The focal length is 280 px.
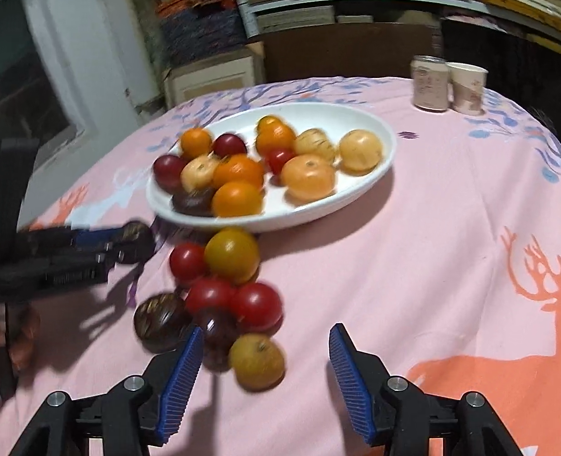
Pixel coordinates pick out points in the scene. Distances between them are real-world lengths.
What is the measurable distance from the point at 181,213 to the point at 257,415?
166 millimetres

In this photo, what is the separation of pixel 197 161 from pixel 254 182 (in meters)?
0.070

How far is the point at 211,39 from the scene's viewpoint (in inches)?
52.18

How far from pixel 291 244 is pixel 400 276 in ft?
0.273

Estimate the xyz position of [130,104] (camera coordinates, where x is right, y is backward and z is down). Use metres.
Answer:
(-0.846, -1.338, -0.739)

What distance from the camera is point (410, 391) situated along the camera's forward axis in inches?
2.63

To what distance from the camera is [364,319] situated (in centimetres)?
14.9

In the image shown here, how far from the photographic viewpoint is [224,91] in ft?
2.253

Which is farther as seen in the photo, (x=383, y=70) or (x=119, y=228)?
(x=383, y=70)

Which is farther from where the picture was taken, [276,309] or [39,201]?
[39,201]

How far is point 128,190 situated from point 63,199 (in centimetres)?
17.1

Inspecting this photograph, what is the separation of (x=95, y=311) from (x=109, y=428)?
185 millimetres

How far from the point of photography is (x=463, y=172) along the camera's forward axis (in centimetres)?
24.3

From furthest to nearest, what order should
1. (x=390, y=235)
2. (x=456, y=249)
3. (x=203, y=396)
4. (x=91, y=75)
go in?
(x=91, y=75) > (x=390, y=235) > (x=456, y=249) > (x=203, y=396)

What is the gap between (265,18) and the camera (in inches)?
45.21

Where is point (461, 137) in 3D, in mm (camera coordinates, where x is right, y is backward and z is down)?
(242, -304, -129)

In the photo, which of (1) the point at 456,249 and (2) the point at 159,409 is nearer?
(2) the point at 159,409

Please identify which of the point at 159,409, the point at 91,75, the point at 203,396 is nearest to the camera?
the point at 159,409

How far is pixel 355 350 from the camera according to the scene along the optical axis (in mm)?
94

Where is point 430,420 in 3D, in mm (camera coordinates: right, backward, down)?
(46, -60, 55)

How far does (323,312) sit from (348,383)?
0.243ft

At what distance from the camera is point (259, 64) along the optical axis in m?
1.230

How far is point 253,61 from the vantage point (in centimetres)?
123.0
